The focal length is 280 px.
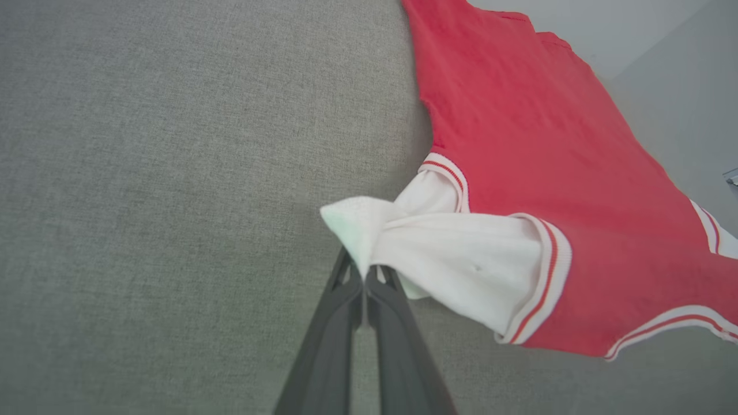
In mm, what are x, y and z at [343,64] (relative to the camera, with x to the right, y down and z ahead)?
(-18, -104, 218)

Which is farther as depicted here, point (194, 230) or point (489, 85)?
point (489, 85)

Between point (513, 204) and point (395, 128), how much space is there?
3.88 inches

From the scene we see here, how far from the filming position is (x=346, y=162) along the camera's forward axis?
18.8cm

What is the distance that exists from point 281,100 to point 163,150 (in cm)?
7.8

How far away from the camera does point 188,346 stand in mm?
137

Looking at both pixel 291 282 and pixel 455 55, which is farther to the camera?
pixel 455 55

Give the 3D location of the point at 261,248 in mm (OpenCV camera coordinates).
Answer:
(-59, 28, 158)

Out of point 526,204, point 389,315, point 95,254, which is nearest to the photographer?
point 389,315

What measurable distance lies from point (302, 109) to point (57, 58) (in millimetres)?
161

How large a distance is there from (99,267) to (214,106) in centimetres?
11.0

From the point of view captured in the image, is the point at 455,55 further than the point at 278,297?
Yes

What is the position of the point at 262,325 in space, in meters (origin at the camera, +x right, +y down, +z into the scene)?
(-0.055, 0.067, 0.148)

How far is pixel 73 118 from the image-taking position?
0.16 meters

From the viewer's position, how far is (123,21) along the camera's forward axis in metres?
0.19

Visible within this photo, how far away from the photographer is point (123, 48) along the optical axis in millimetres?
184

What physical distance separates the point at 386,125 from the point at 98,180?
0.18 meters

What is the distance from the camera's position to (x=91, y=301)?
13.1cm

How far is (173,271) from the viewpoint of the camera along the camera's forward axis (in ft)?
0.47

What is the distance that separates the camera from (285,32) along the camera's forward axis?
21.9cm

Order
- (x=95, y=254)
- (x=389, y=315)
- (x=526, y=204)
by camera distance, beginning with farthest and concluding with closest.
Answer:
1. (x=526, y=204)
2. (x=95, y=254)
3. (x=389, y=315)

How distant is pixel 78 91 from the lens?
0.17 meters

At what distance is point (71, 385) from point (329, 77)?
225mm
